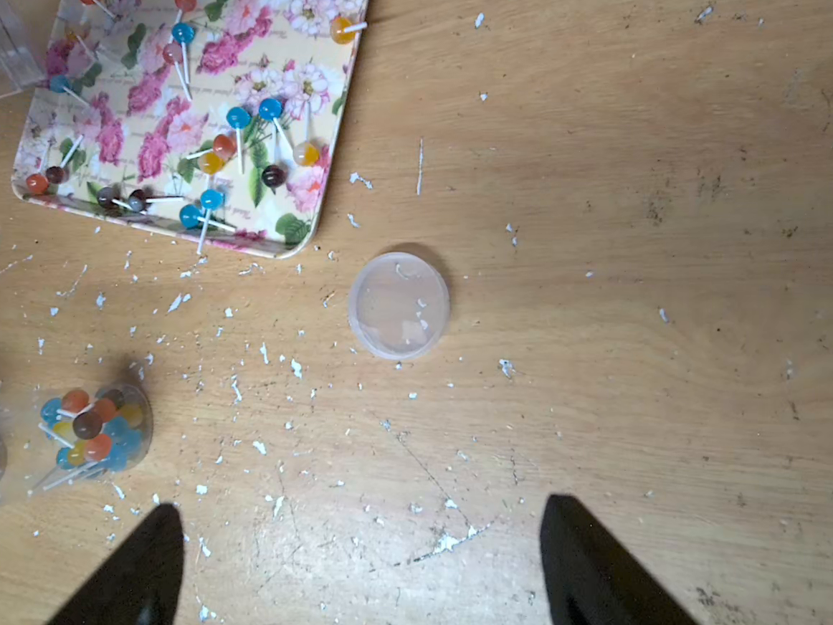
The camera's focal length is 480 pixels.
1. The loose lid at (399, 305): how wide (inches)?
2.3 in
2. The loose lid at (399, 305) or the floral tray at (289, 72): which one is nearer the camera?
The loose lid
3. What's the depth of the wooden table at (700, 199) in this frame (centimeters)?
22.3 cm
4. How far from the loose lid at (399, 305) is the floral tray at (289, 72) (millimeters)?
166 mm
